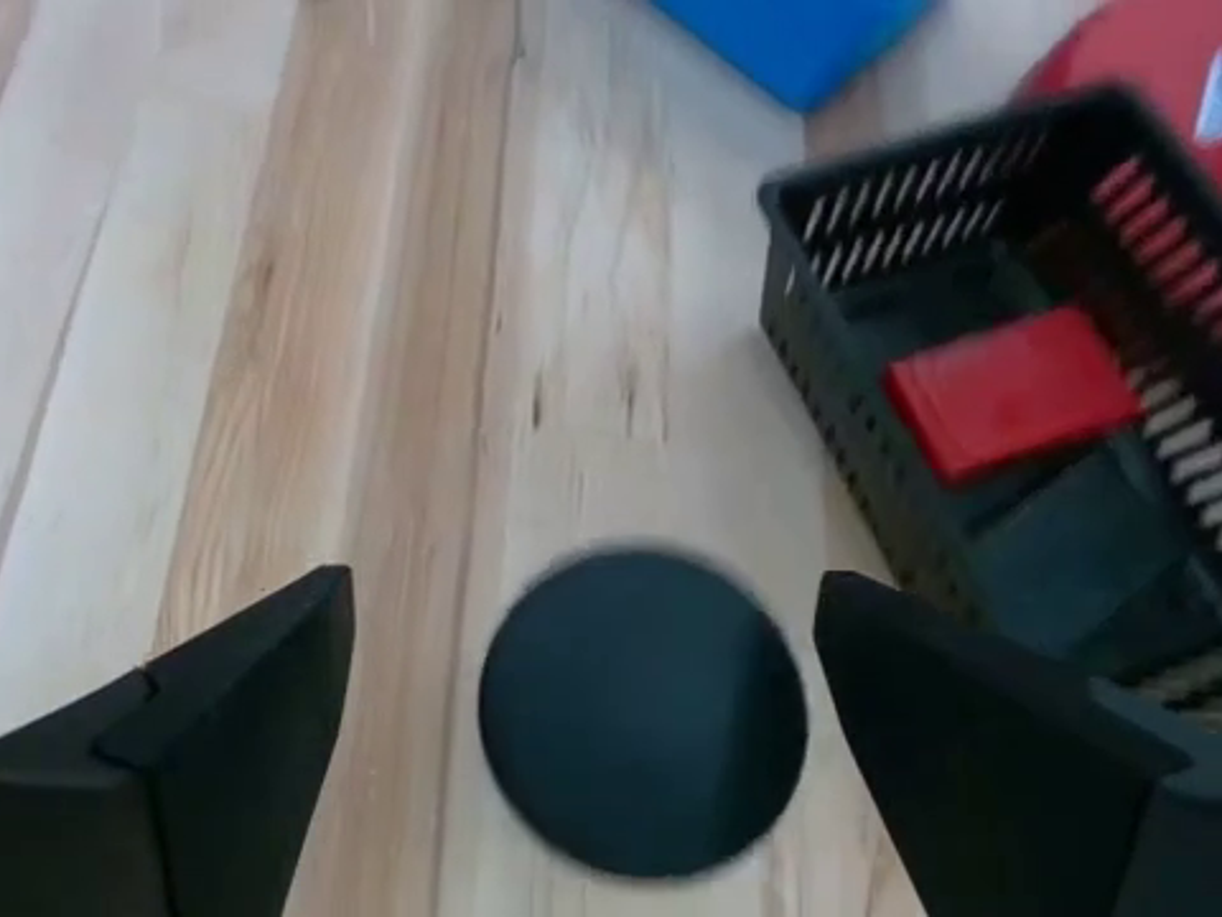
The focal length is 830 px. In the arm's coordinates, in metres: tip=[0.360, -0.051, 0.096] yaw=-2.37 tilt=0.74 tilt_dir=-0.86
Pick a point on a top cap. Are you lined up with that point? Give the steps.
Top cap: pixel (642, 709)
Going straight down, the gripper lands at: (583, 614)
Error right in the picture ≈ 0.007 m
Error up in the picture ≈ -0.013 m
Picture right, in the arm's axes = (cos(yaw), sin(yaw)) = (cos(-2.37), sin(-2.37)) = (-0.717, -0.697)
Picture up, in the arm's axes = (-sin(yaw), cos(yaw)) = (0.697, -0.717)
Move = error right × picture right + error up × picture up = 0.007 × (-0.717, -0.697) + (-0.013) × (0.697, -0.717) = (-0.014, 0.004) m
Target = tip + move = (0.360, -0.051) + (-0.014, 0.004) = (0.346, -0.047) m
Length of the move = √((-0.014)² + 0.004²) = 0.015 m
Lined up (within 0.02 m)? 0.015 < 0.02, so yes
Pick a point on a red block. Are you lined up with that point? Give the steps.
Red block: pixel (1019, 383)
Going straight down, the gripper lands at: (583, 614)
Error right in the picture ≈ 0.133 m
Error up in the picture ≈ 0.080 m
Picture right, in the arm's axes = (cos(yaw), sin(yaw)) = (cos(-2.37), sin(-2.37)) = (-0.717, -0.697)
Picture up, in the arm's axes = (-sin(yaw), cos(yaw)) = (0.697, -0.717)
Move = error right × picture right + error up × picture up = 0.133 × (-0.717, -0.697) + 0.080 × (0.697, -0.717) = (-0.040, -0.150) m
Target = tip + move = (0.360, -0.051) + (-0.040, -0.150) = (0.320, -0.201) m
Length of the move = √((-0.040)² + (-0.150)²) = 0.155 m
Lined up (within 0.02 m)? 0.155 ≥ 0.02, so no
